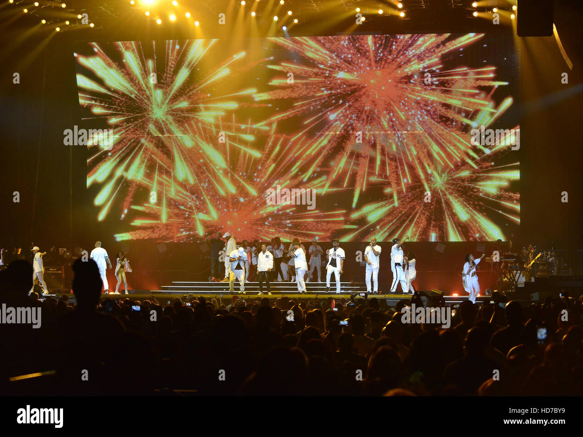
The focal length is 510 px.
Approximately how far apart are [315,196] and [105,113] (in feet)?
28.3

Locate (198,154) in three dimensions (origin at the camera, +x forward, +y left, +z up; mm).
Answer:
(19403, 3526, 2431)

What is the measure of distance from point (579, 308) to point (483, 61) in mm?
12848

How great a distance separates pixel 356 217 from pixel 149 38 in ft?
33.2

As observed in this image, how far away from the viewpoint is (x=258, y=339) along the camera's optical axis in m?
4.19

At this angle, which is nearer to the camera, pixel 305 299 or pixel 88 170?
pixel 305 299

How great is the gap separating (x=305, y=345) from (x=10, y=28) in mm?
18200

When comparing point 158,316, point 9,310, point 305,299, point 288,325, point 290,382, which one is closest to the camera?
point 290,382

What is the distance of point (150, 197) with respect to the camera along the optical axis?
19558 millimetres

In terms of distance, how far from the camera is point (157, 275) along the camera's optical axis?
19652mm

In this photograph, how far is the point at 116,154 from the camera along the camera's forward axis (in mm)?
19822

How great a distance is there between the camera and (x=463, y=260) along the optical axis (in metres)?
18.6

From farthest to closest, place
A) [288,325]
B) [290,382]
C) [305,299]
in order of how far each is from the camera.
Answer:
[305,299]
[288,325]
[290,382]

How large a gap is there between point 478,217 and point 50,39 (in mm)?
16954

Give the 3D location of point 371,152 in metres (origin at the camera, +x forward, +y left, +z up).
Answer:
(18.82, -2.93, 2.42)

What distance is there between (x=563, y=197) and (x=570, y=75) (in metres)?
4.06

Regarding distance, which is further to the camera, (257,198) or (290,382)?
(257,198)

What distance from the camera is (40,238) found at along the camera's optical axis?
19585 millimetres

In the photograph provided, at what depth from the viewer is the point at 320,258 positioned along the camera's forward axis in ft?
59.7

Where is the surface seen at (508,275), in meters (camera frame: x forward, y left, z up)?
(15.72, -6.63, -1.75)

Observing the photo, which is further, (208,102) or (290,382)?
(208,102)

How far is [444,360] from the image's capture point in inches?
137

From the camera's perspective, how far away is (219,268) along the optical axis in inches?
748
